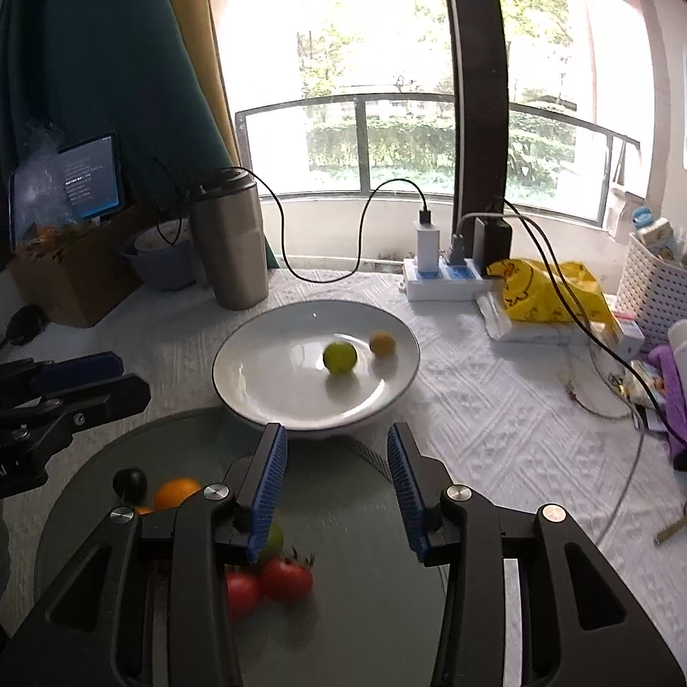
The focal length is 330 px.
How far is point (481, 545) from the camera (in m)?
0.056
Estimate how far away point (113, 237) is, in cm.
40.5
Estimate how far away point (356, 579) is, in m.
0.150
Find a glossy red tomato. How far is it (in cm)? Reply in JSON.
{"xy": [286, 581], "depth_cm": 13.2}
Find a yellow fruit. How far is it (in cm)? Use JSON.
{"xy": [177, 490], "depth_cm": 17.2}
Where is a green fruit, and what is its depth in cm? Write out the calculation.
Pixel: (339, 356)
Edges: (323, 358), (356, 358)
Size in pixels = 356 − 323 = 33 px
True size ≈ 2.9 cm
Distance from the camera = focal length × true size / size in pixels = 330 × 2.9 / 33 = 29.0 cm
